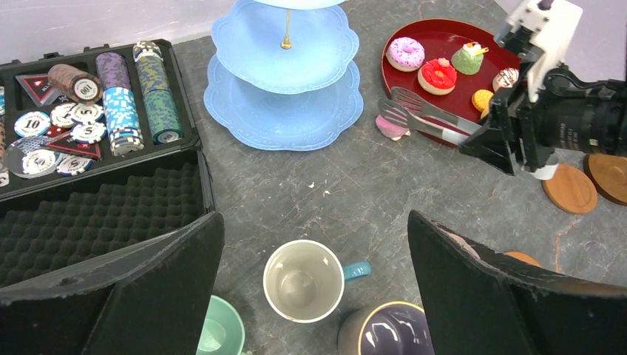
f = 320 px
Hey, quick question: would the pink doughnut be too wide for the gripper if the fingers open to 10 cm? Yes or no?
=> No.
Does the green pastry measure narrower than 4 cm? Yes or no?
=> No.
